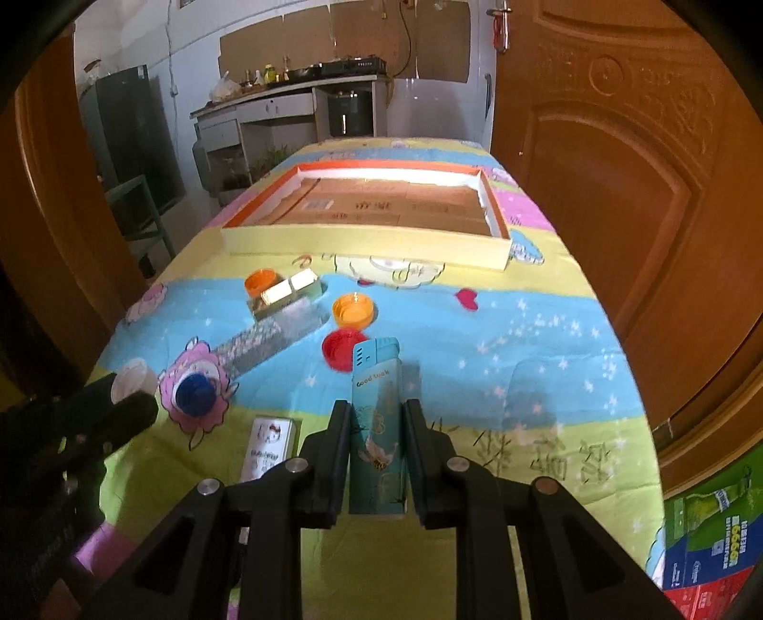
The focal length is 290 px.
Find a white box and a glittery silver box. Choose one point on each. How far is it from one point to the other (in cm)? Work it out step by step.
White box: at (267, 449), depth ≈ 14.6 cm
Glittery silver box: at (267, 344), depth ≈ 19.4 cm
Gap across the image ≈ 5.9 cm
Depth gap = 19.4 − 14.6 = 4.8 cm
Distance = √(gap across the image² + depth gap²) = √(5.9² + 4.8²) = 7.6 cm
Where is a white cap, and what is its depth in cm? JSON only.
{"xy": [131, 377], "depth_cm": 11.0}
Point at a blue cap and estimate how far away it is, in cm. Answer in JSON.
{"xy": [196, 391], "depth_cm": 17.1}
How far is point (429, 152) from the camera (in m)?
0.551
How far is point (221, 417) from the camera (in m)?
0.170
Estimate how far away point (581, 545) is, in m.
0.043
